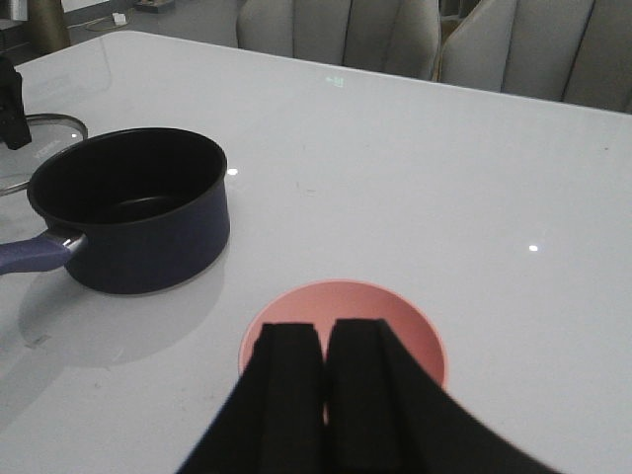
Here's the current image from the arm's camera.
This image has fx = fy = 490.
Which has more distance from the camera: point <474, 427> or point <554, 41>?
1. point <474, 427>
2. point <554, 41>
2. point <554, 41>
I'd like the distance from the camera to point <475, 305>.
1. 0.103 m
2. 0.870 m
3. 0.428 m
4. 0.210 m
3. 0.428 m
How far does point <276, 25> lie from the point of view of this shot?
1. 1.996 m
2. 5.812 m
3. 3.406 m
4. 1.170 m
4. 1.170 m
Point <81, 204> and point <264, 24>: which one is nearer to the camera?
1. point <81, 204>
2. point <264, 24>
1. point <81, 204>
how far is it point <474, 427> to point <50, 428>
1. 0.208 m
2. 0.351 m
2. 0.351 m
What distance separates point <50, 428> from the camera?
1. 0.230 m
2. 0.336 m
2. 0.336 m
